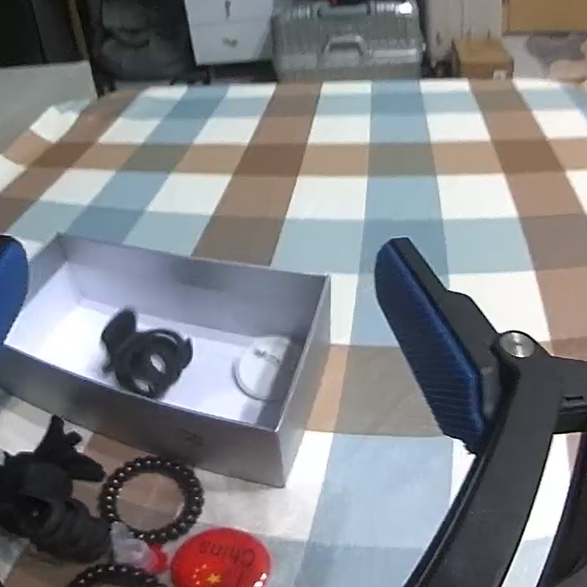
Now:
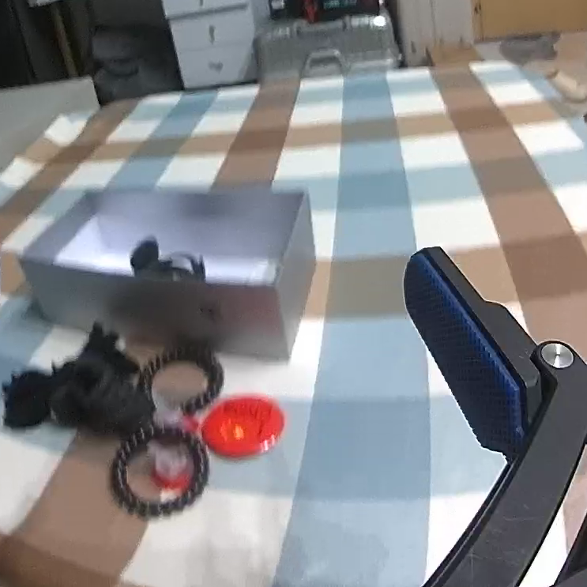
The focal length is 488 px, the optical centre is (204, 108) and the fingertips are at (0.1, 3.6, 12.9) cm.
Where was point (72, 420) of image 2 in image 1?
[23, 532]
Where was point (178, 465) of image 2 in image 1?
out of view
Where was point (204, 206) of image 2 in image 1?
[196, 275]
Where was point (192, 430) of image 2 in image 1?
[159, 570]
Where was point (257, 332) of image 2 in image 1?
[247, 456]
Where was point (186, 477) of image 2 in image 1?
out of view
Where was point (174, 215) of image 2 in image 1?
[160, 279]
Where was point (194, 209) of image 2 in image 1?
[185, 277]
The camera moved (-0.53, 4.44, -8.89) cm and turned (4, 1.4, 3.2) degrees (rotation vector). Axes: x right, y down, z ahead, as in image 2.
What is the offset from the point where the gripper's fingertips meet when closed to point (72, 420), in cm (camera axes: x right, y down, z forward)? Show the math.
Match in image 1: (23, 532)
Lens distortion: too large to triangulate
Depth by eye ≈ 23.0 cm
Right of the camera ≈ -7.5 cm
Down from the camera ≈ 17.8 cm
Offset = (right, down, depth) - fingertips = (-7.5, 17.8, 23.0) - (0.1, 3.6, 12.9) = (-7.6, 14.2, 10.1) cm
Between the fingers? no
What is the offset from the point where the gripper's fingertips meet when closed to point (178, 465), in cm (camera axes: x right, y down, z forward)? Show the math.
Match in image 1: out of view, so can't triangulate
Depth by eye ≈ 19.1 cm
Right of the camera ≈ -1.3 cm
Down from the camera ≈ 17.4 cm
Offset = (right, down, depth) - fingertips = (-1.3, 17.4, 19.1) - (0.1, 3.6, 12.9) = (-1.4, 13.8, 6.2) cm
Between the fingers? no
